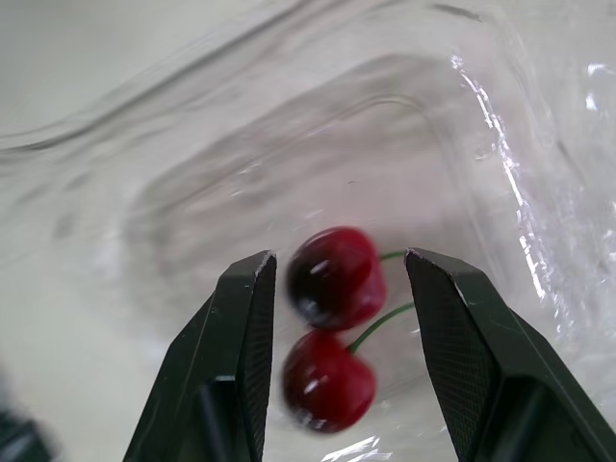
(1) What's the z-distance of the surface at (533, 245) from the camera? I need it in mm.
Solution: Measured from the camera, the surface at (533, 245) is 132 millimetres away.
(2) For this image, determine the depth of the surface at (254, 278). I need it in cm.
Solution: The camera is separated from the surface at (254, 278) by 7.8 centimetres.
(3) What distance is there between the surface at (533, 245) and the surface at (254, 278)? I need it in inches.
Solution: The surface at (533, 245) and the surface at (254, 278) are 4.2 inches apart.
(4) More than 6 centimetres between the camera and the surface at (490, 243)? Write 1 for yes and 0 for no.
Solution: 1
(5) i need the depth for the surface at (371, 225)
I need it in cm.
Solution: The camera is separated from the surface at (371, 225) by 12.9 centimetres.
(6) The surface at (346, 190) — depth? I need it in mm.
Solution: Measured from the camera, the surface at (346, 190) is 127 millimetres away.
